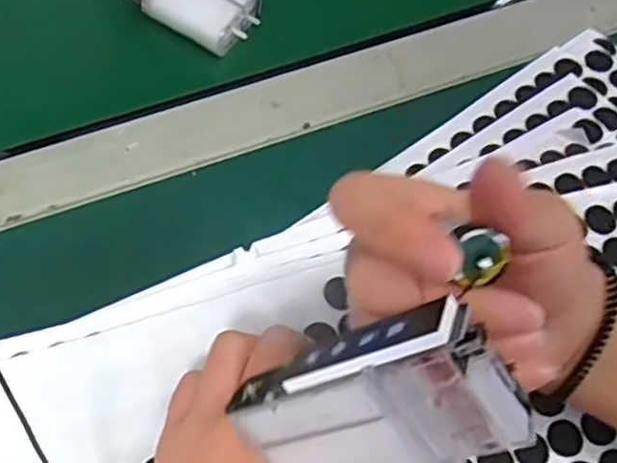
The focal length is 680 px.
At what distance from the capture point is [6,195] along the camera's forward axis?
0.333m

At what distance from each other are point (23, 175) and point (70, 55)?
0.535m

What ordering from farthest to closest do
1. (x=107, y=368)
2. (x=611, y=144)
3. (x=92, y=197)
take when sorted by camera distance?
(x=611, y=144) > (x=92, y=197) > (x=107, y=368)

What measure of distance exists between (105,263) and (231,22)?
157 millimetres

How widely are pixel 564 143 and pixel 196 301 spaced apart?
21.2 centimetres

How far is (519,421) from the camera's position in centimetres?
18.3

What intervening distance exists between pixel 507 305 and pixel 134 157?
22.6cm

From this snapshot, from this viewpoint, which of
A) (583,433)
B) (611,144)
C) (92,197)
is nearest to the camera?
(583,433)

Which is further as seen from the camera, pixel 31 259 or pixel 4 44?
pixel 4 44

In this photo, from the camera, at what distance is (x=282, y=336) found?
0.259 m

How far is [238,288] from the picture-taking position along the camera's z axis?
306 millimetres

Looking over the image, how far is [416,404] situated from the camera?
0.181m

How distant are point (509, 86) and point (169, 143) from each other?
0.195m

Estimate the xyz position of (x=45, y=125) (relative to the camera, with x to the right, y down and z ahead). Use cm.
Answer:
(-33.5, -13.6, 81.8)

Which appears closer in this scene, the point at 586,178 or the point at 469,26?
the point at 586,178

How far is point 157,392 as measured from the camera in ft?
0.912

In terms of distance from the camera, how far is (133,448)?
0.269 meters

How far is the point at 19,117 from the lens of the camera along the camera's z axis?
0.801m

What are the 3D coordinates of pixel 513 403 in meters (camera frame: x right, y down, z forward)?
(0.050, 0.043, 0.183)

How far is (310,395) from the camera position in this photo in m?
0.191

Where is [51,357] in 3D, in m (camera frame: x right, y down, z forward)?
(-0.112, 0.055, 0.278)

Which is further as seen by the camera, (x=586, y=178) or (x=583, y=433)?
(x=586, y=178)

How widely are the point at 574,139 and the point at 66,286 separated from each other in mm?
272
